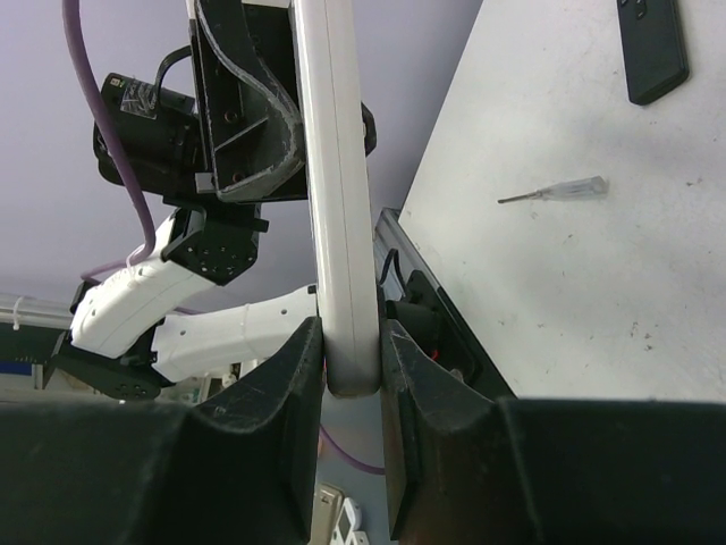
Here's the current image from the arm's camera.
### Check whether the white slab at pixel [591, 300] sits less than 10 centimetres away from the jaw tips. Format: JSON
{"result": false}

